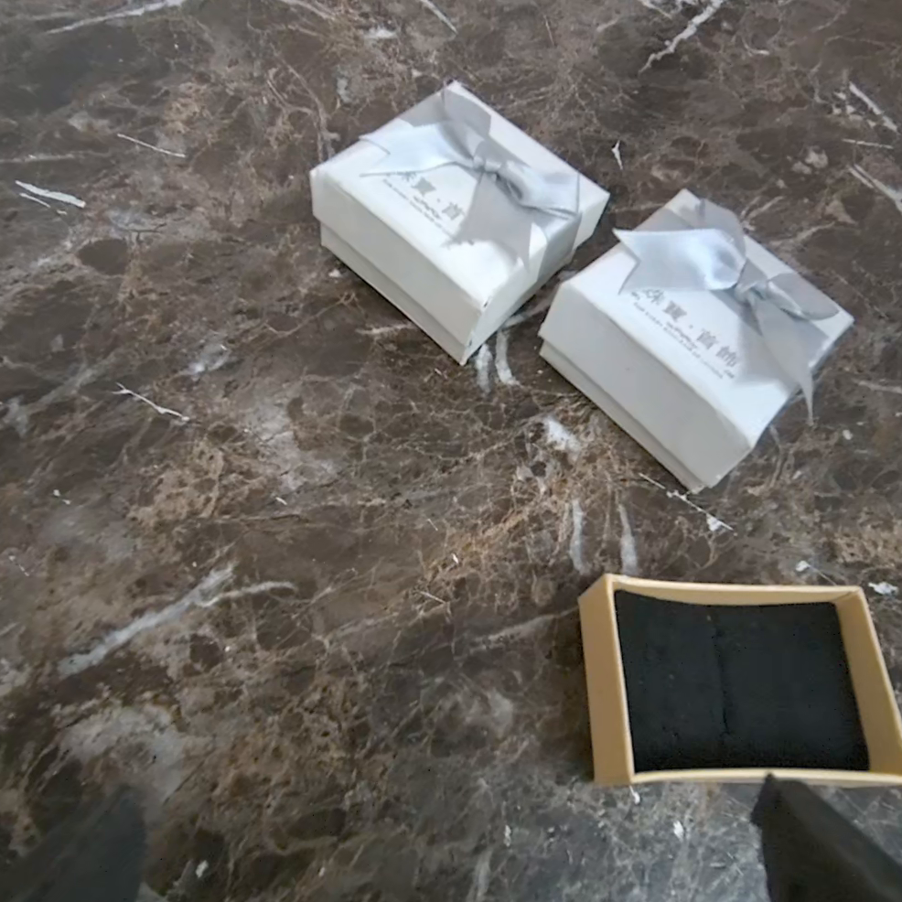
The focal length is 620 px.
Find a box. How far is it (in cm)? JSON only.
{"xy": [825, 685], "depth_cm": 16.7}
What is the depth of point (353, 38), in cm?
29.5
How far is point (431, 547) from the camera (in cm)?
18.9
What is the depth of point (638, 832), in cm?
16.3
